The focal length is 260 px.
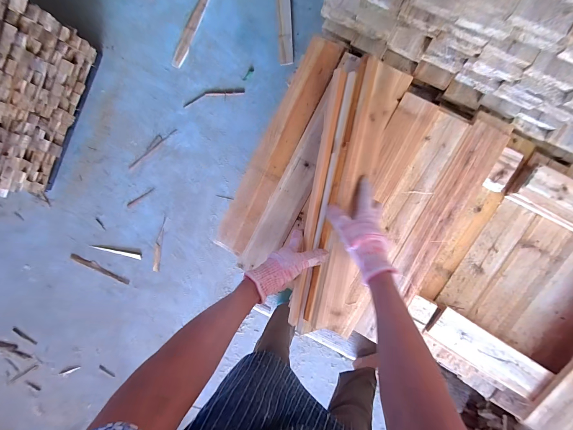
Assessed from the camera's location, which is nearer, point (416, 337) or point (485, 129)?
point (416, 337)

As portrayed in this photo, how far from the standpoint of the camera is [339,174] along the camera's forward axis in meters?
0.473

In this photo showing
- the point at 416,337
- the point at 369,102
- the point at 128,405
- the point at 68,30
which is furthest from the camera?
the point at 68,30

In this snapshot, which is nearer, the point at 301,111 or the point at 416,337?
the point at 416,337

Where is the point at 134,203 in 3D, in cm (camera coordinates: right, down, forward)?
(-96.9, -7.1, 163.5)

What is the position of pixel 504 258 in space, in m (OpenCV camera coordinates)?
(0.465, 0.093, 0.546)

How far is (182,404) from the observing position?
305mm

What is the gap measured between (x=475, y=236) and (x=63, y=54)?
1982 mm

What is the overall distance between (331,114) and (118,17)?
1.782 meters

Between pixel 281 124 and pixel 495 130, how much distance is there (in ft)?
1.364

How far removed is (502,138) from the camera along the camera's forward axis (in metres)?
0.491

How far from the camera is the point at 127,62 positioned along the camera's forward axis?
1.552 metres

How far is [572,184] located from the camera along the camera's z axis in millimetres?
493

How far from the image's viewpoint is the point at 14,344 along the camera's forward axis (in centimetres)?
171.0

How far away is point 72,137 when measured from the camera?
1.559 metres

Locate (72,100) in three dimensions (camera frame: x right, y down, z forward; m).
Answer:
(-1.244, -0.665, 1.488)

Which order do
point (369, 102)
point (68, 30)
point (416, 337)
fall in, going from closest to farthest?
point (416, 337), point (369, 102), point (68, 30)

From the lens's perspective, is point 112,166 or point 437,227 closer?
point 437,227

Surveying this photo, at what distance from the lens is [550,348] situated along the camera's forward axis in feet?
1.725

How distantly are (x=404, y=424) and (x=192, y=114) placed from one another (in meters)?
1.666

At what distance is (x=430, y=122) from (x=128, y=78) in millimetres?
1774

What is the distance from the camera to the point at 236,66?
149.4 cm

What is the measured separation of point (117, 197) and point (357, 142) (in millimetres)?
1649
